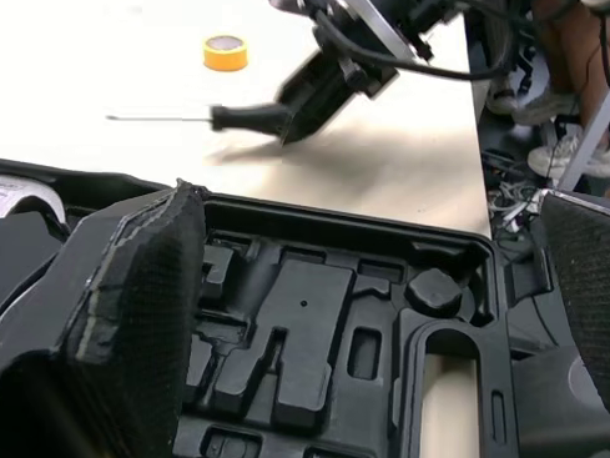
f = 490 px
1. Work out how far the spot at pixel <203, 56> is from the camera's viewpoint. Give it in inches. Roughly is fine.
19 in
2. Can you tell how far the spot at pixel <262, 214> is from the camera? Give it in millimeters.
280 mm
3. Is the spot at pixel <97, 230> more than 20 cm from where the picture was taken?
No
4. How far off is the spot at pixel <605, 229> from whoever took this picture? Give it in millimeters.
75 mm
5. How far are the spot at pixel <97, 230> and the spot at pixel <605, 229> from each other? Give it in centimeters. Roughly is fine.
8 cm
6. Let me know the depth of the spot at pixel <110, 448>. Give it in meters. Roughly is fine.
0.07 m
